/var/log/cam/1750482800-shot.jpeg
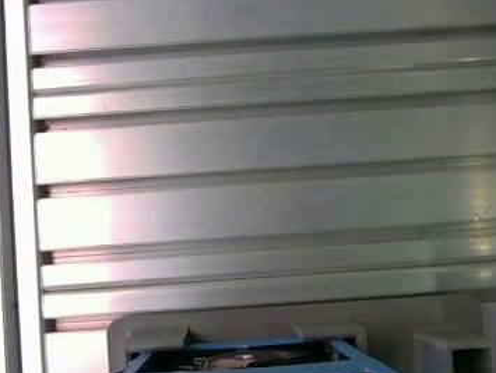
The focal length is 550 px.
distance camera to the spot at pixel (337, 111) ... 338 mm
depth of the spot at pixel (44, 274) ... 320 mm
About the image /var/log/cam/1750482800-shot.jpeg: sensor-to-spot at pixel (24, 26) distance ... 336 mm
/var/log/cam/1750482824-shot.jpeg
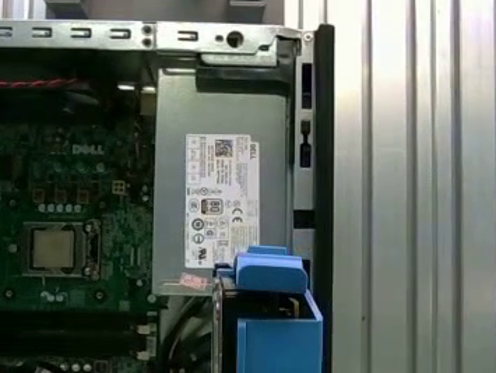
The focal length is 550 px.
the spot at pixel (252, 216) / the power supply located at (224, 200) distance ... 18 mm
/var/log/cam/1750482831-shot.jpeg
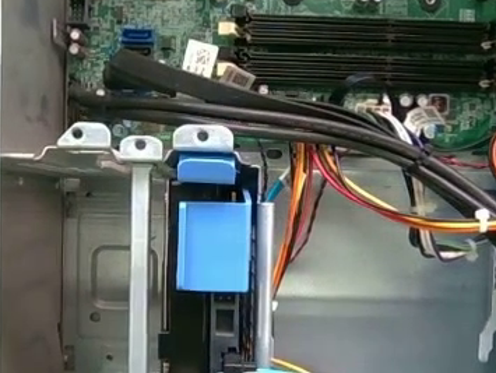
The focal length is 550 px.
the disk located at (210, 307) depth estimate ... 164 mm
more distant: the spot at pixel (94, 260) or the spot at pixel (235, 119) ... The spot at pixel (94, 260)
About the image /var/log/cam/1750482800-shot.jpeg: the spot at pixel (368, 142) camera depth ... 337 mm
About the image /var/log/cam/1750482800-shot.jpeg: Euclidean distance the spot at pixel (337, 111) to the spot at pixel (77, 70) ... 159 mm
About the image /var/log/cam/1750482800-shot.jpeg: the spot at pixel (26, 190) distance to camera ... 325 mm
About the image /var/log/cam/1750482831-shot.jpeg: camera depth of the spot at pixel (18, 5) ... 226 mm
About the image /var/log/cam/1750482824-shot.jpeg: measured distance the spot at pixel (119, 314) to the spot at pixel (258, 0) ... 280 mm
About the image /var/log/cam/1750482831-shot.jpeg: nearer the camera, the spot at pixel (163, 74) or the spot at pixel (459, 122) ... The spot at pixel (163, 74)
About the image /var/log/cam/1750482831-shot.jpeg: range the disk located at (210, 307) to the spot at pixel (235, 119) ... 96 mm
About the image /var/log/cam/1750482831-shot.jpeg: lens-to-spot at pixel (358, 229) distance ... 325 mm
